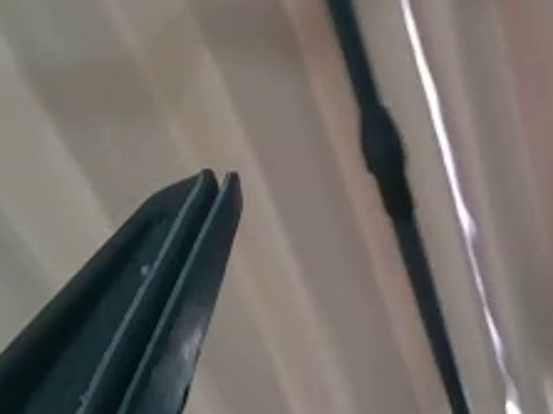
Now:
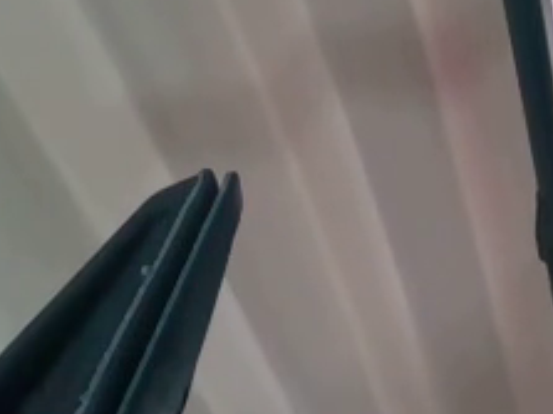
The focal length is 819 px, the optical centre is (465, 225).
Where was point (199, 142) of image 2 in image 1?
[88, 111]
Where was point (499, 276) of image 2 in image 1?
[375, 233]
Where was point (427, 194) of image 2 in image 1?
[302, 157]
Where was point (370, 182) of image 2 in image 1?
[247, 146]
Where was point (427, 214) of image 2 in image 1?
[303, 176]
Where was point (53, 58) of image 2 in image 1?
out of view
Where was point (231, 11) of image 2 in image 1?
out of view
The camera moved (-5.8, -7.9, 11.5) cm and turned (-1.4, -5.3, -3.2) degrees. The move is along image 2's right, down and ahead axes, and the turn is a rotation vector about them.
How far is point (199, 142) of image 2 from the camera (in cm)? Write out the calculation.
In image 1: (88, 111)
Lens distortion: small
Corrected for the turn = (88, 111) rotated by (1.4, 5.3, 3.2) degrees = (182, 77)
Shift in y = 77 - 142 = -65 px
Pixels from centre = 77 - 225 = -148 px
Depth = (focal length * move down - pixels from centre * move ahead) / shift = (819 * (-7.9) - (-148) * 11.5) / (-65) = (-6470.1 - (-1702)) / (-65) = -4768.1 / (-65) = 73.4 cm
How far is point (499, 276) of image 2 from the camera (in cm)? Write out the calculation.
In image 1: (375, 233)
Lens distortion: small
Corrected for the turn = (375, 233) rotated by (1.4, 5.3, 3.2) degrees = (451, 210)
Shift in y = 210 - 276 = -66 px
Pixels from centre = 210 - 225 = -15 px
Depth = (focal length * move down - pixels from centre * move ahead) / shift = (819 * (-7.9) - (-15) * 11.5) / (-66) = (-6470.1 - (-172.5)) / (-66) = -6297.6 / (-66) = 95.4 cm
